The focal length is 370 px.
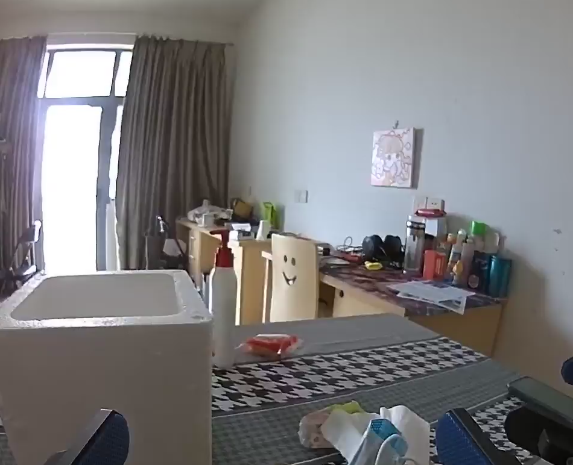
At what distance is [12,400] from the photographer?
19.1 cm

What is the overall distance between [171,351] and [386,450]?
165 millimetres

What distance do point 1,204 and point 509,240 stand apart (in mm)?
3896

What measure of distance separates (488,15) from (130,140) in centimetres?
332.3

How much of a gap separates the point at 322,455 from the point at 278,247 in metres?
1.225

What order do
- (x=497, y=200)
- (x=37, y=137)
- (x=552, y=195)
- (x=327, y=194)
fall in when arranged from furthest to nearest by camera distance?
(x=37, y=137), (x=327, y=194), (x=497, y=200), (x=552, y=195)

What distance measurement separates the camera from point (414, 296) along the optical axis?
1054 millimetres

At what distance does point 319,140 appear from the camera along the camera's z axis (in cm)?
241.5

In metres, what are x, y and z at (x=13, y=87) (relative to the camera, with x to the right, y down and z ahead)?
(-2.708, -1.644, 2.832)

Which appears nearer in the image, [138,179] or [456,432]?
[456,432]

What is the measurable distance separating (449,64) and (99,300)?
168.6 centimetres

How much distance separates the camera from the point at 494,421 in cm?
38.8

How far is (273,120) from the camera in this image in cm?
303.4

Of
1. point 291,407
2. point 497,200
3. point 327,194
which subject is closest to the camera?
point 291,407

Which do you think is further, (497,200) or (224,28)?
(224,28)

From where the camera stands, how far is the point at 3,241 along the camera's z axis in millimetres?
2852

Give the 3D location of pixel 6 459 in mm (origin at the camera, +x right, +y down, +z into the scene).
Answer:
(-277, 204, 233)

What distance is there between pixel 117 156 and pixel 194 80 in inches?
45.20

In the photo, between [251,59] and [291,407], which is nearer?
[291,407]

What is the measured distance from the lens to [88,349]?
0.212 metres

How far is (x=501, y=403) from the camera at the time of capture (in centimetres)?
43.6

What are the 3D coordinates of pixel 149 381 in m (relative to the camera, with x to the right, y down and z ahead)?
(-0.096, 0.101, 0.230)

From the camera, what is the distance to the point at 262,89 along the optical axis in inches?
127.85
